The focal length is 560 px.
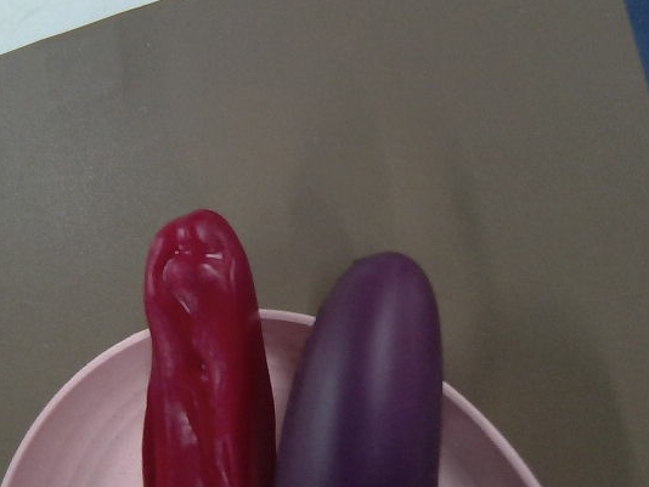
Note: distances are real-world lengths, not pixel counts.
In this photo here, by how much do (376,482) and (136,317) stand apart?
13.2cm

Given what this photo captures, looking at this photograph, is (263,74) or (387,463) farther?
(263,74)

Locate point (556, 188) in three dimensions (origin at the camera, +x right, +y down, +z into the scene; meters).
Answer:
(0.078, -0.018, 0.192)

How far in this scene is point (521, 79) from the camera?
199 millimetres

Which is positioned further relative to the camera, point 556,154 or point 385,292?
point 556,154

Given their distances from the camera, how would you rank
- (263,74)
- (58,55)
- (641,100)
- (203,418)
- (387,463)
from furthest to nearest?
(58,55) → (263,74) → (641,100) → (203,418) → (387,463)

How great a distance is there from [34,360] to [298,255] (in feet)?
0.41

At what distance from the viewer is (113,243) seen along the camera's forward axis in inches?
9.13

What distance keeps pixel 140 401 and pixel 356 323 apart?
104mm

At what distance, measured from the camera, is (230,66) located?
0.747 ft

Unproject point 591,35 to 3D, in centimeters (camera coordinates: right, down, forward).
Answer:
(9.1, -7.1, 19.5)

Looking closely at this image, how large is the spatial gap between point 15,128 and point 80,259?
0.235ft

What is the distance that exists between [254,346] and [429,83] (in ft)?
0.38

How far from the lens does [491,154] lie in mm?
198

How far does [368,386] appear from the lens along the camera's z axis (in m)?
0.14

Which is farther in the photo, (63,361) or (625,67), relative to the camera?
(63,361)

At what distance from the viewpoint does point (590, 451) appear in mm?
181

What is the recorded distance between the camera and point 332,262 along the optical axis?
20.8 centimetres

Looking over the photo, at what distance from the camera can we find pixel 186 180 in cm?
22.7

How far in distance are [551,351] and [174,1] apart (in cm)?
20.1

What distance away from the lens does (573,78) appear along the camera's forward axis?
7.67 inches

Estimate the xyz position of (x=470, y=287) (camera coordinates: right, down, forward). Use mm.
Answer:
(50, 15, 195)

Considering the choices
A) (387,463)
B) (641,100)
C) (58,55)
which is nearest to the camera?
(387,463)
